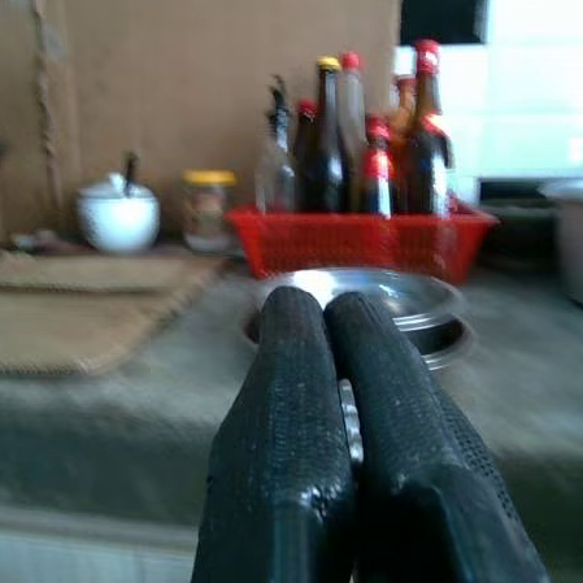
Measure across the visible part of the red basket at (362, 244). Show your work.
Actual size ≈ 27.1 cm
Opposite edges: (243, 247), (480, 243)
Size in the image = √((480 − 243)² + (247 − 243)²) = 237 px
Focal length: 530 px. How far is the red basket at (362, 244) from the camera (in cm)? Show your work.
Distance from the camera = focal length × actual size ÷ size in the image = 530 × 27.1 ÷ 237 = 60.6 cm
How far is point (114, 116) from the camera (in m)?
0.852
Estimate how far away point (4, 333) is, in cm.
44.6
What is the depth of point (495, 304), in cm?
53.8
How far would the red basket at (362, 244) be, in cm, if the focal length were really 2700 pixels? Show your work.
Distance from the camera = focal length × actual size ÷ size in the image = 2700 × 27.1 ÷ 237 = 308.7 cm
